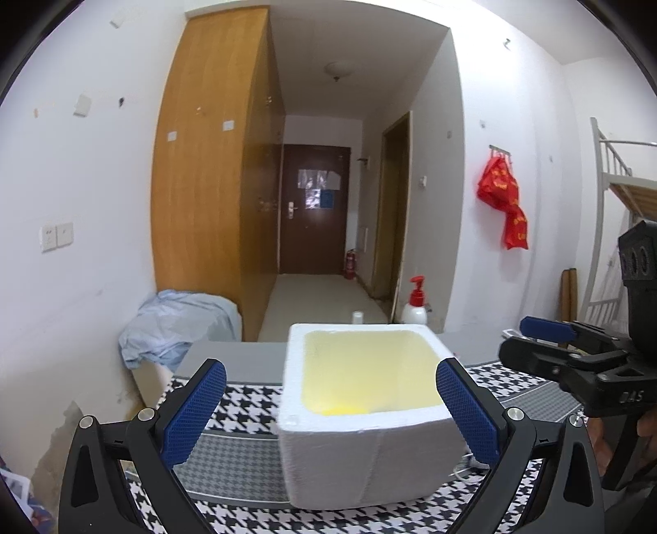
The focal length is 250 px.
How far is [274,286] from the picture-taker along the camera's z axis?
3.40 metres

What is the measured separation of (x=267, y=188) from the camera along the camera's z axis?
2.38 m

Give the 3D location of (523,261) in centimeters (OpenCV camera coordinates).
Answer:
(143.3, -18.0, 147.1)

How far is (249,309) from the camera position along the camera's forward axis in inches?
65.58

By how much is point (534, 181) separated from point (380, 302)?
85.17 inches

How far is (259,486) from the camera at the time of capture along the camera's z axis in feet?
0.74

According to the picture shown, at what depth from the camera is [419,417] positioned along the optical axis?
0.17 meters

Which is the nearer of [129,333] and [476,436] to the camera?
[476,436]

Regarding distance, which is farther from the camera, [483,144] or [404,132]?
[404,132]

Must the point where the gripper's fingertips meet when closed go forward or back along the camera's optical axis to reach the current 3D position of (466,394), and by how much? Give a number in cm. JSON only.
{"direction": "back", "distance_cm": 4.9}

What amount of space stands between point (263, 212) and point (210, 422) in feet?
6.75

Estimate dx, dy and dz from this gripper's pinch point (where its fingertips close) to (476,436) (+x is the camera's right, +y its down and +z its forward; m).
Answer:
(0.053, 0.020, -0.062)

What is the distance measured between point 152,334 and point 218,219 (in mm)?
712

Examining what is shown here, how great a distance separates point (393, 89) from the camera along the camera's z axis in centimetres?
213.5

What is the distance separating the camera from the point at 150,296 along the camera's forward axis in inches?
49.49

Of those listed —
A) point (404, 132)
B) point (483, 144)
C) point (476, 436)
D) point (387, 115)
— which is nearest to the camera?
point (476, 436)

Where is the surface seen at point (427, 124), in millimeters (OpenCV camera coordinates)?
(759, -1268, 1588)

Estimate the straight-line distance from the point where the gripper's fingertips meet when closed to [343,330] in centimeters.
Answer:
18.2

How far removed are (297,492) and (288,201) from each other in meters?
3.86

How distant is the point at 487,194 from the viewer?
1.23m

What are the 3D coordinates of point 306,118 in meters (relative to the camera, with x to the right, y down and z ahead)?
(-0.370, -2.611, 3.330)

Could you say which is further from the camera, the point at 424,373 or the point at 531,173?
the point at 531,173

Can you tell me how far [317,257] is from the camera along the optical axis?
13.129 ft

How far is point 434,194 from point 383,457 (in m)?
1.80

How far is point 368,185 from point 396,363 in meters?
3.30

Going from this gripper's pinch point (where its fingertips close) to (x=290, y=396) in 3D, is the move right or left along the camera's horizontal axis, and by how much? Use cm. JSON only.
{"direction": "left", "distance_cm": 3.2}

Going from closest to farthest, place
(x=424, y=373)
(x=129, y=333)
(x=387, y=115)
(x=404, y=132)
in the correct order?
1. (x=424, y=373)
2. (x=129, y=333)
3. (x=404, y=132)
4. (x=387, y=115)
